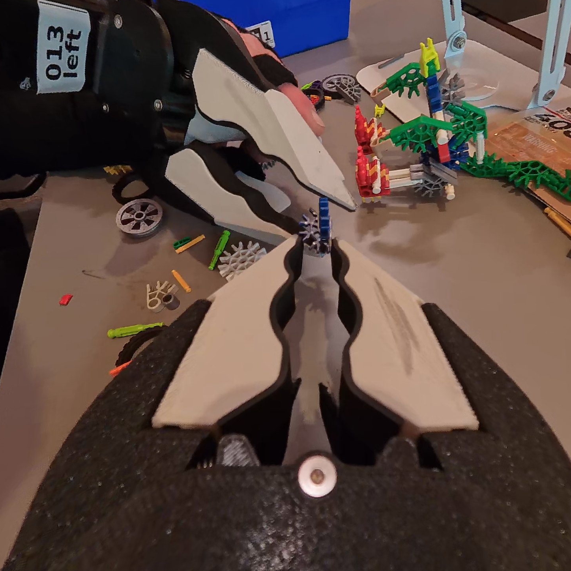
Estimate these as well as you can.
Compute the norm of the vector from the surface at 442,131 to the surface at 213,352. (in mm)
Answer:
190 mm
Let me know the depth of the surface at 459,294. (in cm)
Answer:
20.2 cm
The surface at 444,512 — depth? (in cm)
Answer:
4.6 cm
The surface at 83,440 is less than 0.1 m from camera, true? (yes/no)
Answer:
yes
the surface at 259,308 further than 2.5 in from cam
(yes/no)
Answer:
yes
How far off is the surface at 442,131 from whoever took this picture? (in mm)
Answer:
184 mm
